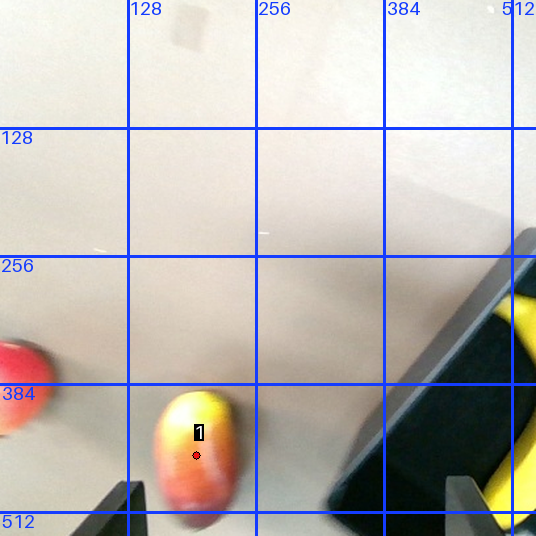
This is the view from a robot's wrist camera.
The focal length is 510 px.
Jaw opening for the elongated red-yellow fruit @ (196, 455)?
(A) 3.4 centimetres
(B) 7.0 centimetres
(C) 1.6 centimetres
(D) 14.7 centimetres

B

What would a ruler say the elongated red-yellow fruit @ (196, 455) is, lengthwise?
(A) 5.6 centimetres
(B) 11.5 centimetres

B

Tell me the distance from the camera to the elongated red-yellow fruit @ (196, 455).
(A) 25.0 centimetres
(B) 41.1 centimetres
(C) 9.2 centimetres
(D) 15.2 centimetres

B

